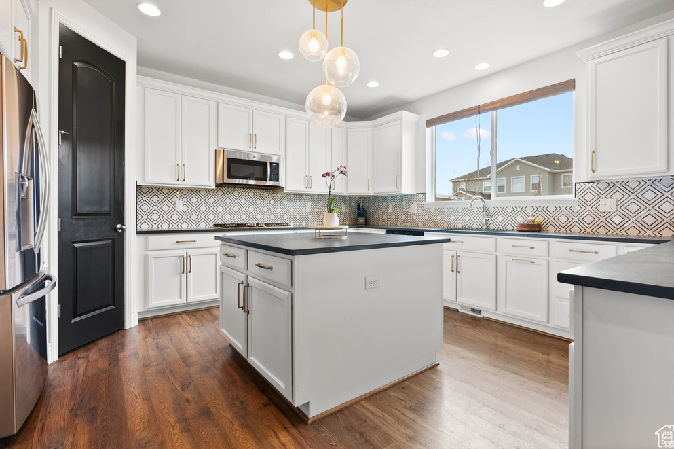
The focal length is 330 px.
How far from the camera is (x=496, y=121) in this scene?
3.87 metres

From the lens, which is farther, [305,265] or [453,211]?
[453,211]

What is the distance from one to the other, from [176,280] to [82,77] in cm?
195

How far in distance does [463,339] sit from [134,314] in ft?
9.68

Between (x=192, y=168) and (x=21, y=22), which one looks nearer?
(x=21, y=22)

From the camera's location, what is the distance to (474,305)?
3397 mm

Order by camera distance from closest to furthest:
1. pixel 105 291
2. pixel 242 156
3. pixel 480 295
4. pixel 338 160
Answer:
pixel 105 291 → pixel 480 295 → pixel 242 156 → pixel 338 160

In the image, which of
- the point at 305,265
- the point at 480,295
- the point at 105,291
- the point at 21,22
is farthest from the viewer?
the point at 480,295

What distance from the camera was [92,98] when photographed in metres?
2.65

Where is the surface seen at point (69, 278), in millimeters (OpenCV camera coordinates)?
(-2002, 406, 2505)

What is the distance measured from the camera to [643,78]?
2.49 metres

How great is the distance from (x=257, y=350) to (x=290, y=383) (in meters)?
0.43

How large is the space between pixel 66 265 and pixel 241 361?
4.91 ft

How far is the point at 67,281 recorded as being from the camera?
8.18ft

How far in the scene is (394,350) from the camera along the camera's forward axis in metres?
2.04

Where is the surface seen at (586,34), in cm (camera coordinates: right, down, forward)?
(222, -168, 295)

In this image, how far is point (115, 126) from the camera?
113 inches

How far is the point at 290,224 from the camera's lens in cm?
485

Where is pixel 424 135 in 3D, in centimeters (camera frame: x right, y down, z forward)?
(122, -123, 462)

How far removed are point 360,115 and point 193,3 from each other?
11.0 feet

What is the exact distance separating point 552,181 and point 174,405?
12.3 feet

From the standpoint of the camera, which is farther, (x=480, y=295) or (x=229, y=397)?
(x=480, y=295)

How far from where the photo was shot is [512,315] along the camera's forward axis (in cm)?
311
